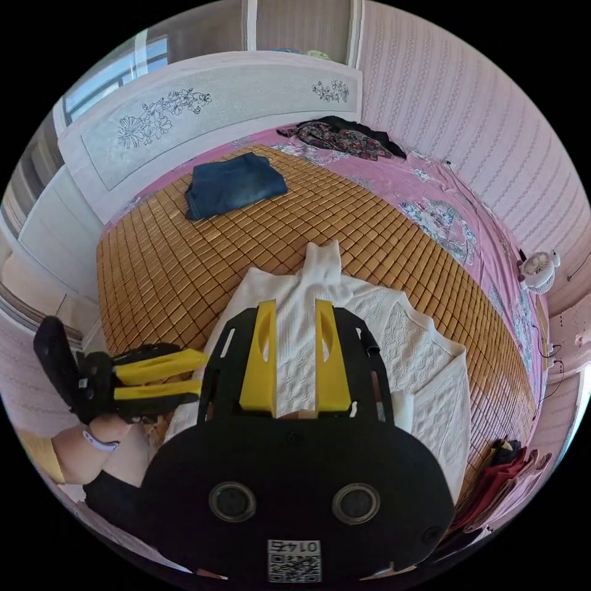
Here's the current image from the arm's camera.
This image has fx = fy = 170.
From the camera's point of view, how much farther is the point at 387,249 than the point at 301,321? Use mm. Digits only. 83
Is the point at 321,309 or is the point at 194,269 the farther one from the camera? point at 194,269
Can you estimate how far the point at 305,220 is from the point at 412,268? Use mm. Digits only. 270
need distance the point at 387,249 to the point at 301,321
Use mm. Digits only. 262
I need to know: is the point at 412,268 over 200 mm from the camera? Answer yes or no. Yes
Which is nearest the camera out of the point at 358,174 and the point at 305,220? point at 305,220
